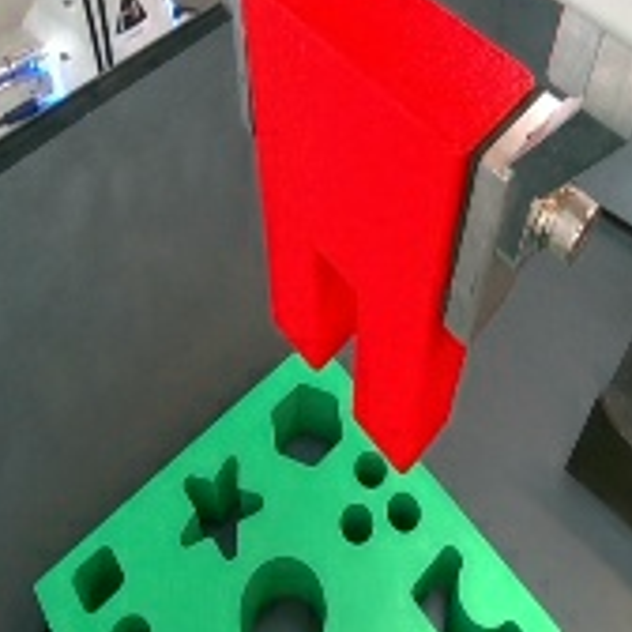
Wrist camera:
| the point at (479,186) z-depth | 4 inches |
| the point at (223,351) range from camera | 18 inches |
| the point at (223,351) distance from the point at (468,65) | 15 inches |
| depth of the point at (600,472) | 17 inches |
| depth to the point at (302,54) | 5 inches |
| depth offset the point at (487,340) relative to the point at (39,600) | 6 inches |
| the point at (468,65) observed depth | 5 inches |
